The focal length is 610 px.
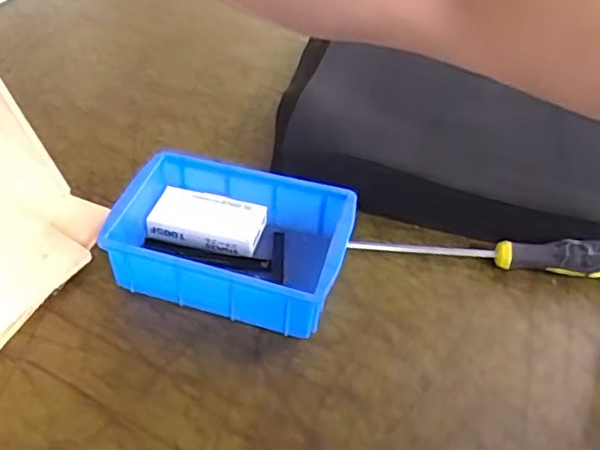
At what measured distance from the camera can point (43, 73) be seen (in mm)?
768

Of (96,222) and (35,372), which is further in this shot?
(96,222)

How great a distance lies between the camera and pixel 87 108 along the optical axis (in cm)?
72.5

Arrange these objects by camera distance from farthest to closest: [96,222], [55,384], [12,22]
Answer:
[12,22], [96,222], [55,384]

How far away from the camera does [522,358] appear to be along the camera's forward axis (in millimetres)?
523

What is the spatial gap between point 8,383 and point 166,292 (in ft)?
0.482

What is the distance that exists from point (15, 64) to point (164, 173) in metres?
0.351

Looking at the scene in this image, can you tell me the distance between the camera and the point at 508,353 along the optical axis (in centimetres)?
52.3

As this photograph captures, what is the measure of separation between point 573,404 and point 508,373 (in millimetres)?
52

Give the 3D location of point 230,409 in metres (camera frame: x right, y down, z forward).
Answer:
(-0.054, 0.141, 0.455)

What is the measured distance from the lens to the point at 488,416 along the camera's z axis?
1.583 feet

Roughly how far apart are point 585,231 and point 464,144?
143mm

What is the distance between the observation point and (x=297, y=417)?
1.507 feet

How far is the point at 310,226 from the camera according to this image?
22.83 inches

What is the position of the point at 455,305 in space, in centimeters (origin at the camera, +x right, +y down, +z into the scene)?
(13.7, 7.2, 56.1)

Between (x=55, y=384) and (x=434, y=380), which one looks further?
(x=434, y=380)

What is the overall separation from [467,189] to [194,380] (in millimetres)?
323

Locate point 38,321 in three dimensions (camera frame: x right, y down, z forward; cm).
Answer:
(-22.5, 8.3, 49.7)

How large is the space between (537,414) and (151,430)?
0.297 m

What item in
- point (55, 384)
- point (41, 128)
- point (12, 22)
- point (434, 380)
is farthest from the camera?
point (12, 22)

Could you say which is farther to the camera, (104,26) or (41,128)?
(104,26)

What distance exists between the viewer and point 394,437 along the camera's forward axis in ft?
1.504

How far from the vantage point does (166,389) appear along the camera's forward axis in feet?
1.516
